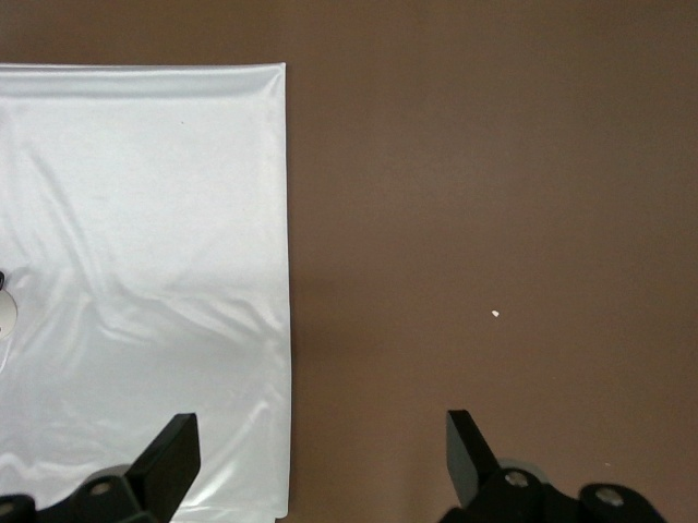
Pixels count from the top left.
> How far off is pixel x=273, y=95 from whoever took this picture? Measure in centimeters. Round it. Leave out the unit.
60
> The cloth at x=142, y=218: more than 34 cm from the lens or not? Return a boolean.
true
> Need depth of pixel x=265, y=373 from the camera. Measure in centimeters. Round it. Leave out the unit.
64
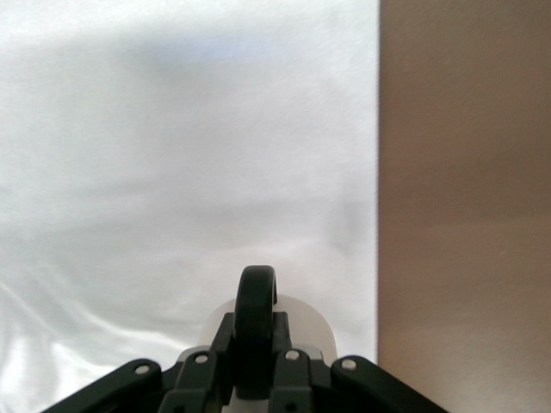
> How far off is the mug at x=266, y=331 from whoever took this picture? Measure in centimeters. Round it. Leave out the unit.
13
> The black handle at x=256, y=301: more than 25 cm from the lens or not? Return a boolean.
false
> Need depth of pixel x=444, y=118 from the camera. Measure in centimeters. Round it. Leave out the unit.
20
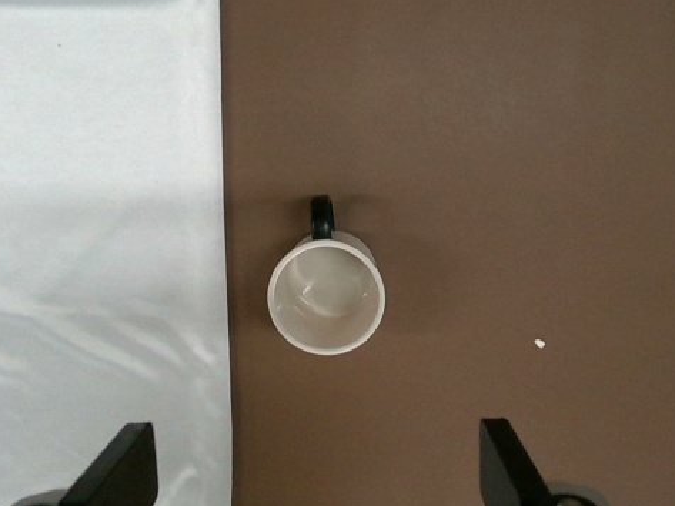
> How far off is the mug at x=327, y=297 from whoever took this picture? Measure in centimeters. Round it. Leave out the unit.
54
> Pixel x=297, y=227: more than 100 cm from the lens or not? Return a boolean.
false
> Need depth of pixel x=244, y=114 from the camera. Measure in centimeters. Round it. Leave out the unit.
51
